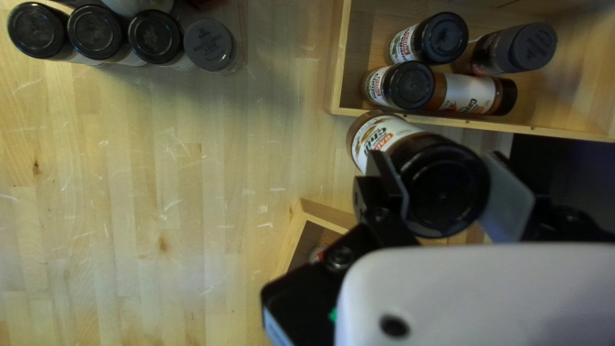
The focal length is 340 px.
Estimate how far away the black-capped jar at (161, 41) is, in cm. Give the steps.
Physical span ≈ 4.3 cm
Endpoints: (134, 51), (181, 34)
Span in the image = √((181 - 134)² + (51 - 34)²) = 50 px
Distance from the camera = focal length · physical span / span in the image = 340 · 4.3 / 50 = 29.2 cm
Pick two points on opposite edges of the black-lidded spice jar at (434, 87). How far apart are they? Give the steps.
Physical span ≈ 17.5 cm
Endpoints: (363, 81), (516, 95)
Span in the image = √((516 - 363)² + (95 - 81)²) = 154 px
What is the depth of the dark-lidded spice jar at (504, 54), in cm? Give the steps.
Physical span ≈ 4.1 cm
Endpoints: (501, 30), (507, 73)
Span in the image = √((507 - 501)² + (73 - 30)²) = 43 px
Distance from the camera = focal length · physical span / span in the image = 340 · 4.1 / 43 = 32.4 cm
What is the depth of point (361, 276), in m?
0.09
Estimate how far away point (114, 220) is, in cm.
42.6
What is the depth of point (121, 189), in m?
0.42
